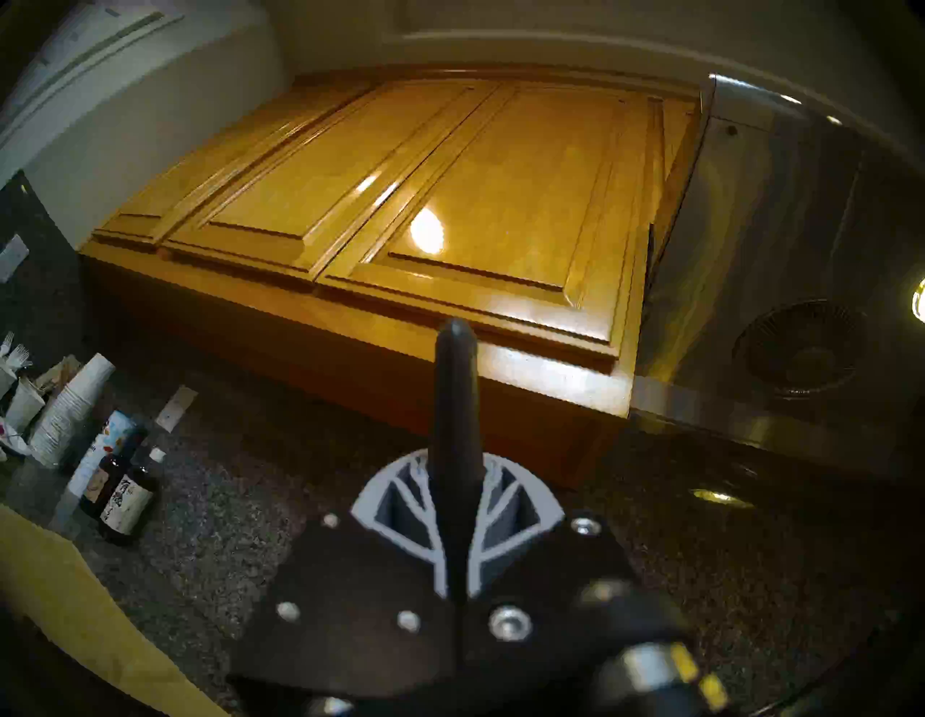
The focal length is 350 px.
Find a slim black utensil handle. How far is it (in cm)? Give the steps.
Location: (454, 456)
Edge pixels: (428, 462), (482, 459)
Size in pixels = √((482 − 428)² + (462 − 459)²) = 54 px
Real size ≈ 1.6 cm
Depth = focal length × real size / size in pixels = 350 × 1.6 / 54 = 10.4 cm
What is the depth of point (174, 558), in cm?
55.1
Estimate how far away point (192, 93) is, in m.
0.865
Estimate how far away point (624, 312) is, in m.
0.404
